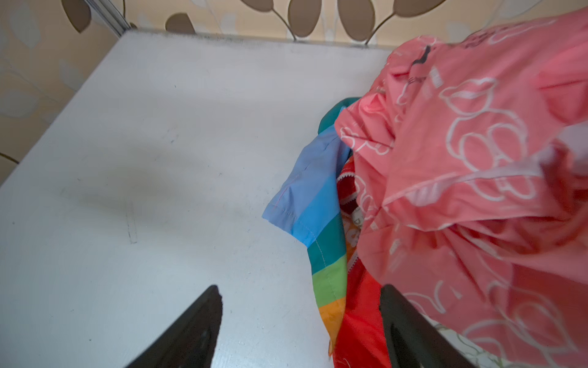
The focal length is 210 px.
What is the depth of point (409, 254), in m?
0.154
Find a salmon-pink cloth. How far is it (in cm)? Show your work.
Pixel: (464, 132)
Edge pixels: (461, 42), (461, 333)
Span in pixels = 333 - 42 = 291 px
Physical span ~ 19.1 cm
Distance = focal length * physical span / span in pixels = 210 * 19.1 / 291 = 13.8 cm
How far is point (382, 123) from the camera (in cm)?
23.7
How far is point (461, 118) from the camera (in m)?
0.135
